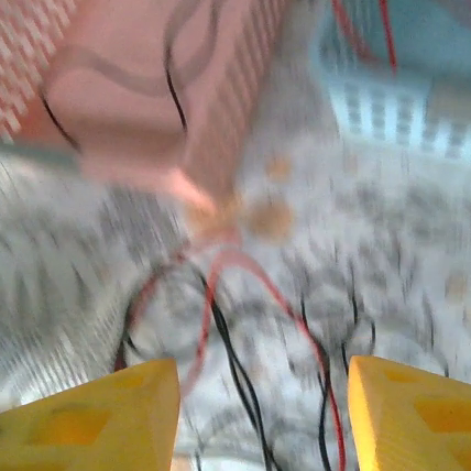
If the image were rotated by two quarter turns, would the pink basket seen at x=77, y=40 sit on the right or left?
Right
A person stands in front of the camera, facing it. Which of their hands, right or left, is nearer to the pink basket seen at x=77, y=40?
Right
